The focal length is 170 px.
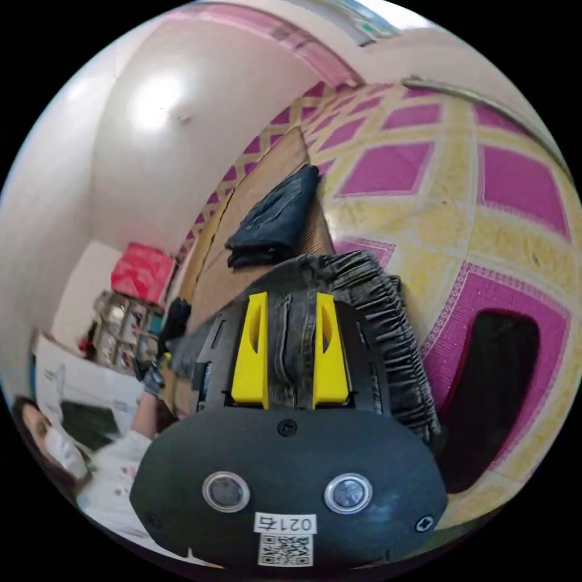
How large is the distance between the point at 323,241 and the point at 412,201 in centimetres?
17.1

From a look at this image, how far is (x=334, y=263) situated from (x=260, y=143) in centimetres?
184.2

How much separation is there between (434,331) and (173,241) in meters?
3.230

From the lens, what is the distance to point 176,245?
7.982 ft

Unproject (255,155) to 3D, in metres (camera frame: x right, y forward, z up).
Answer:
(-0.390, 1.378, 1.425)

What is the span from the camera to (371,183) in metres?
0.272

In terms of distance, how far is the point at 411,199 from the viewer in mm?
204

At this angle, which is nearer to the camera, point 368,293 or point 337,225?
point 368,293

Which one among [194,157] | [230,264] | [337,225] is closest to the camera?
[337,225]

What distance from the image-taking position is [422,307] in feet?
0.529

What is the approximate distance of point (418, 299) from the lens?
6.61 inches

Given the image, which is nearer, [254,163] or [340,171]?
[340,171]

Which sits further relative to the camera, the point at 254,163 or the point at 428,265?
the point at 254,163

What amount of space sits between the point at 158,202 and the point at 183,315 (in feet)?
6.764

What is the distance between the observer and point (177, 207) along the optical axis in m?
1.847

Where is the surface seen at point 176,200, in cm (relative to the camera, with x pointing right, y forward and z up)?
(-155.8, 175.0, 125.2)

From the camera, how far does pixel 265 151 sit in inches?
53.09

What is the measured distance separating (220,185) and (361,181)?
195.8 centimetres

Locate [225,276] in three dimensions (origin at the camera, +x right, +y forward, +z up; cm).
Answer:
(-25.7, 61.7, 7.1)

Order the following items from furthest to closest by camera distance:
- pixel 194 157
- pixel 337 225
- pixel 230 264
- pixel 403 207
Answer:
pixel 194 157, pixel 230 264, pixel 337 225, pixel 403 207

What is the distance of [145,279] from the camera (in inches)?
88.75

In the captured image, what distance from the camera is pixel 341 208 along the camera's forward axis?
1.011 feet

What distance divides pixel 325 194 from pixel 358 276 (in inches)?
11.20
